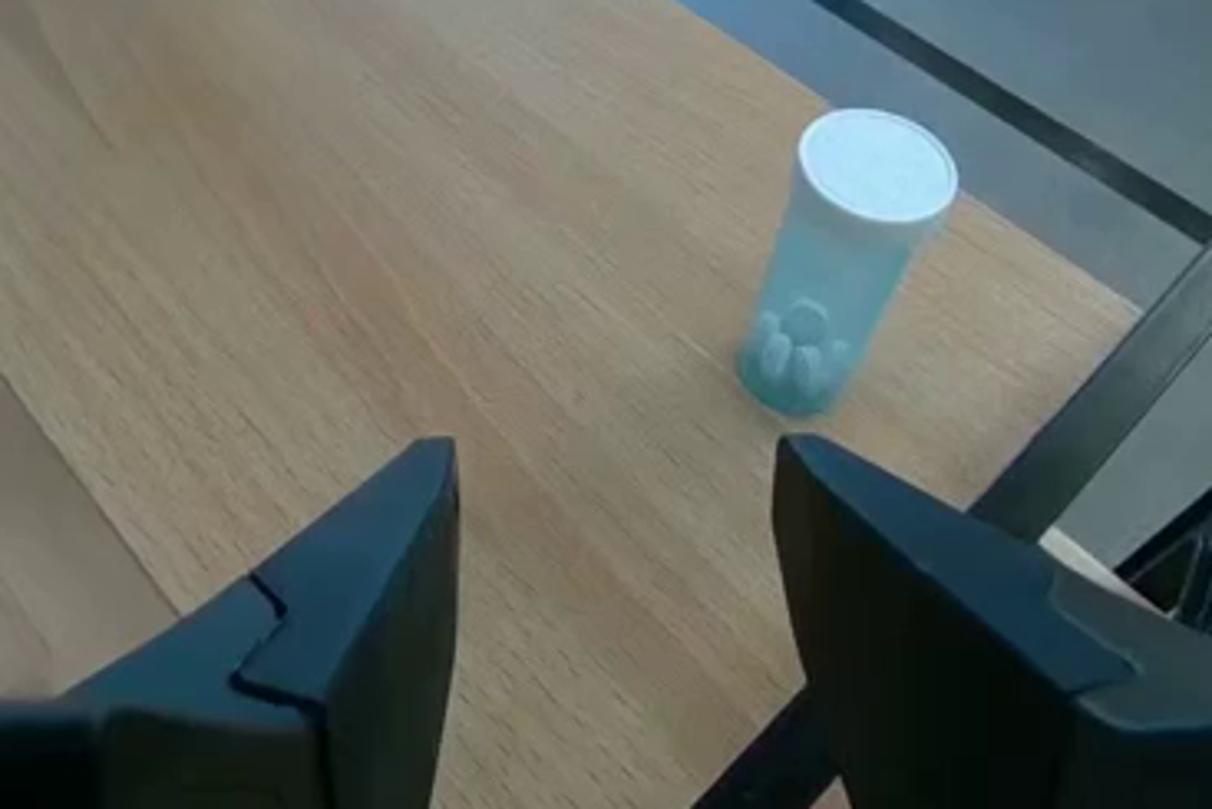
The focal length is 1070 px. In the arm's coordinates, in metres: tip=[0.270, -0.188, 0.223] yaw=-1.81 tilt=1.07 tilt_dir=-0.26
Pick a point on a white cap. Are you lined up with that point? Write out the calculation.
White cap: at (880, 166)
Going straight down, the gripper lands at: (578, 750)
Offset right in the picture ≈ 0.047 m
Offset up in the picture ≈ 0.073 m
Picture right, in the arm's axes = (cos(yaw), sin(yaw)) = (cos(-1.81), sin(-1.81)) = (-0.237, -0.972)
Picture up, in the arm's axes = (-sin(yaw), cos(yaw)) = (0.972, -0.237)
Move = offset right · picture right + offset up · picture up = 0.047 · (-0.237, -0.972) + 0.073 · (0.972, -0.237) = (0.060, -0.063) m
Goal = tip + move = (0.270, -0.188) + (0.060, -0.063) = (0.330, -0.251) m
Distance to move = √(0.060² + (-0.063)²) = 0.087 m
Lined up (within 0.02 m)? 0.087 ≥ 0.02, so no
